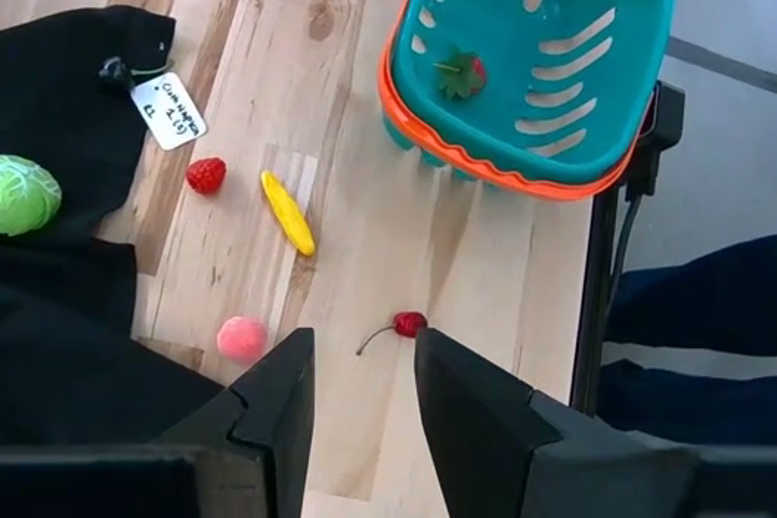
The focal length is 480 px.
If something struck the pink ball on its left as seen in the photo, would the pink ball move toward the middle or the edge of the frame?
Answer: The middle
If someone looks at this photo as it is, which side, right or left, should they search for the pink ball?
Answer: Left
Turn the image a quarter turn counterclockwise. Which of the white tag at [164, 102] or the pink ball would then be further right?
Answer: The pink ball
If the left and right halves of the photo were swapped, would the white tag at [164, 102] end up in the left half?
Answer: No
